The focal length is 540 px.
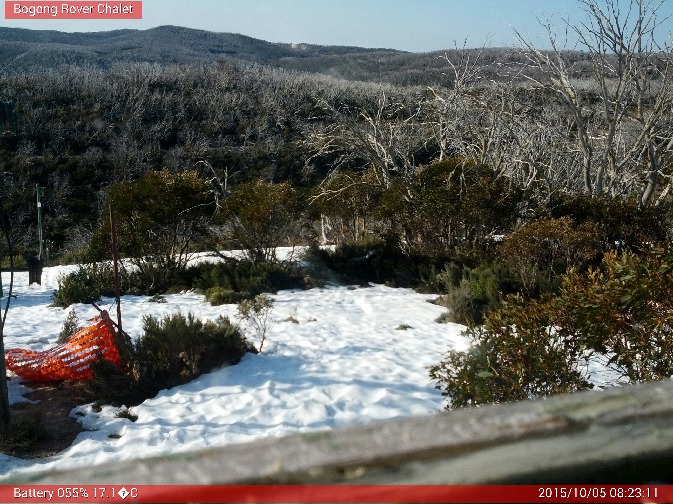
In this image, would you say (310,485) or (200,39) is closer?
(310,485)

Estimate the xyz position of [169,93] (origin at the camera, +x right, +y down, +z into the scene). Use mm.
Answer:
(-10488, -9982, 33625)

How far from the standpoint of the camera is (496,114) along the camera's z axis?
9.87 metres

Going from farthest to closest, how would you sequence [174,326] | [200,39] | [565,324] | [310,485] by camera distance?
[200,39], [174,326], [565,324], [310,485]

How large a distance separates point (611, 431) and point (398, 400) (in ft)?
11.9

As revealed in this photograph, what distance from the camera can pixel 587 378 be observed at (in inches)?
136

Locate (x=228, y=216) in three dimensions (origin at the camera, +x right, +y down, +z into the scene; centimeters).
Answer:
(-203, -68, 1010)

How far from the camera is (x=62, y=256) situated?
56.2 ft

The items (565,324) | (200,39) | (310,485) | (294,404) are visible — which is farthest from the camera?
(200,39)

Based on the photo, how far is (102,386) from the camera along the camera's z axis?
14.6 ft

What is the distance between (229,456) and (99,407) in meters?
4.16

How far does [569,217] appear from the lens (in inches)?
327

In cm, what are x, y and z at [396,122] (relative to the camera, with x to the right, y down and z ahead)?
(143, -312, 1288)

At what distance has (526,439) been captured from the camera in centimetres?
69

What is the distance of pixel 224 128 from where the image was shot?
31.8 metres

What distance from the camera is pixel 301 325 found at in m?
6.74

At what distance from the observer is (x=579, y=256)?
788 centimetres

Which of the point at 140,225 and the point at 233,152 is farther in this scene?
the point at 233,152

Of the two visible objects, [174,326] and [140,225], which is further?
[140,225]

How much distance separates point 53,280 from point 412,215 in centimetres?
713

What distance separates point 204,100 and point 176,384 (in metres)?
31.6

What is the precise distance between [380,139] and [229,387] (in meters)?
7.52

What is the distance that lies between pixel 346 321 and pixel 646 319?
13.9ft
